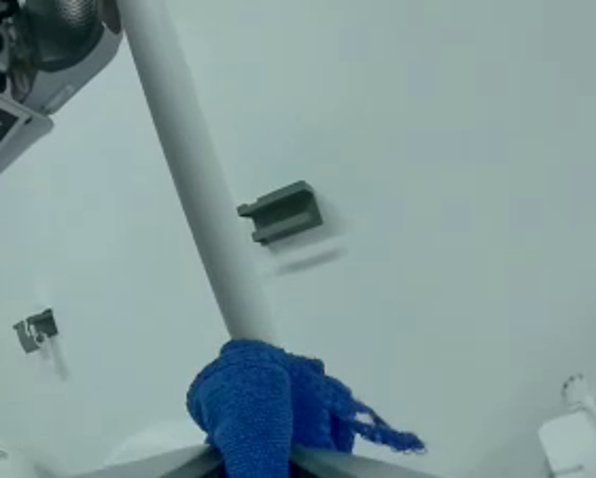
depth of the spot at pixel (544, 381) 650 mm
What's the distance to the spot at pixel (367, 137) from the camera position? 773 mm
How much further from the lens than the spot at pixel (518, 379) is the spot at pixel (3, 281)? 517 mm
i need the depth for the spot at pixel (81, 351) 1034 mm
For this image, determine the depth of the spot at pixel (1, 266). 1189 mm
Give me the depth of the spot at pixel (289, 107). 826 mm
